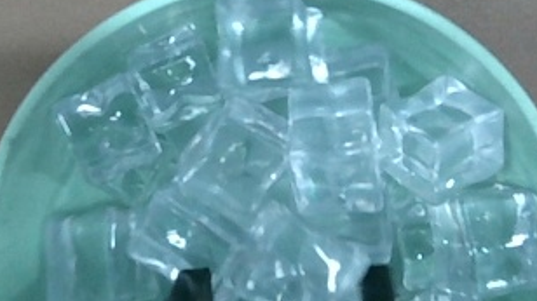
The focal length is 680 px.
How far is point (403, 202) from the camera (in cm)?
16.5
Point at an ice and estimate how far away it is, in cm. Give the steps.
Position in the image: (438, 134)
Edge pixels: (384, 169), (498, 109)
Size in pixels = sqrt((498 - 384)**2 + (169 - 109)**2) = 129 px
Actual size ~ 3.1 cm
Depth = focal length * actual size / size in pixels = 680 * 3.1 / 129 = 16.3 cm
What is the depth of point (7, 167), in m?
0.148
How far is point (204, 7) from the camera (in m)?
0.151
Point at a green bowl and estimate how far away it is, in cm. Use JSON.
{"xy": [32, 183], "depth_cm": 15.5}
